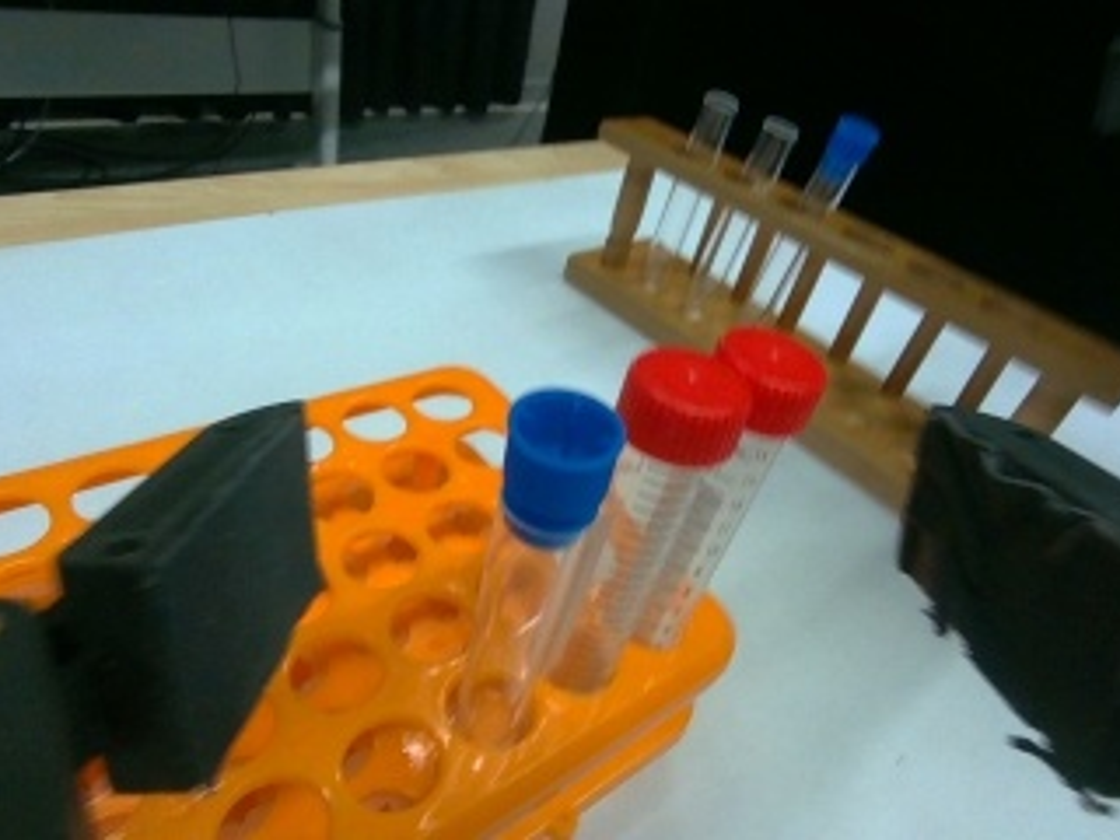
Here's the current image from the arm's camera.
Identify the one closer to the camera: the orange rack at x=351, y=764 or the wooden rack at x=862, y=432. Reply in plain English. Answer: The orange rack at x=351, y=764 and the wooden rack at x=862, y=432 differ in depth, and the closer of them is the orange rack.
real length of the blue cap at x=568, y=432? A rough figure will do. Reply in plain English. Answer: Measured along its longest side, the blue cap at x=568, y=432 is about 22 mm.
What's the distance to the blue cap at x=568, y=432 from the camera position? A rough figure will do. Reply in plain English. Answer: Relative to the camera, the blue cap at x=568, y=432 sits at a depth of 108 mm.
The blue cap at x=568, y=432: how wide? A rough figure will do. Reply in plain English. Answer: The width of the blue cap at x=568, y=432 is 14 mm.
